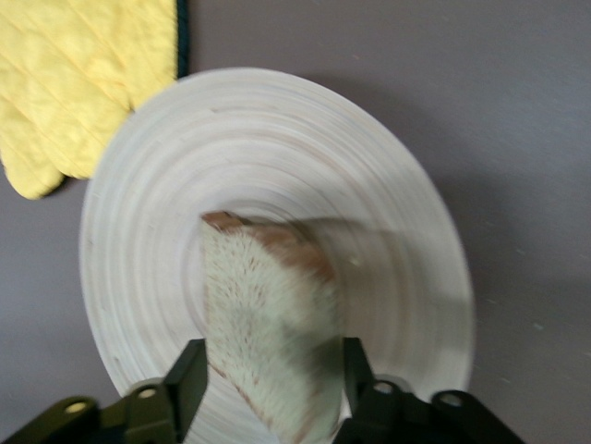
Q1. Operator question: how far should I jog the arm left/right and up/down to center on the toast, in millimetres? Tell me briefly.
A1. Just 1 mm to the left and 16 mm up.

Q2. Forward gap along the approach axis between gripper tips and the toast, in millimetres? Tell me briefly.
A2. Something like 6 mm.

